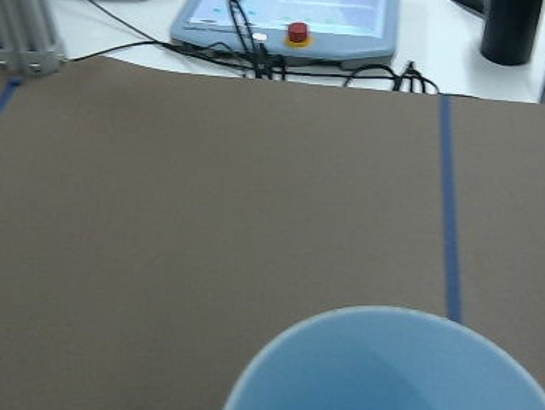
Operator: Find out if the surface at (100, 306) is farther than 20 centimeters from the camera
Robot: Yes.
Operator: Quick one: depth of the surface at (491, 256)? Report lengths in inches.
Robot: 17.4
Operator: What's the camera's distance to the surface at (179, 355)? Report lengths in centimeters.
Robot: 40.2
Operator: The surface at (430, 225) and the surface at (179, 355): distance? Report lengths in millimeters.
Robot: 193
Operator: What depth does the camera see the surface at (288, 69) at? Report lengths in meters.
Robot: 0.776
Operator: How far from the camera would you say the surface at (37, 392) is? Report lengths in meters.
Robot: 0.390
